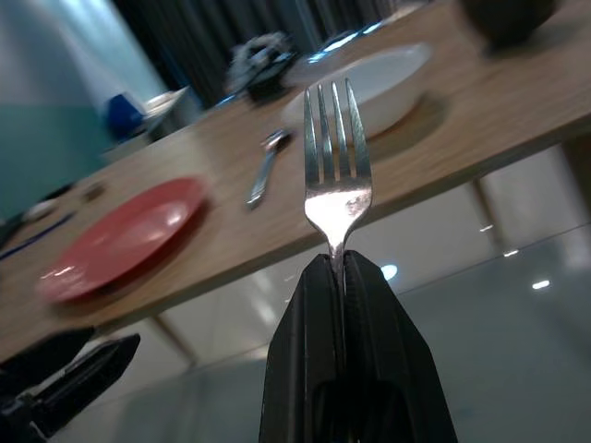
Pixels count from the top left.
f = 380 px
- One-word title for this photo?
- Tableware
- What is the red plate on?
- a wooden table
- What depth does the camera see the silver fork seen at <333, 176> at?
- 5.2 inches
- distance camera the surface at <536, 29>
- 15.1 inches
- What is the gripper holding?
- The gripper is holding a silver fork with its tines pointing up.
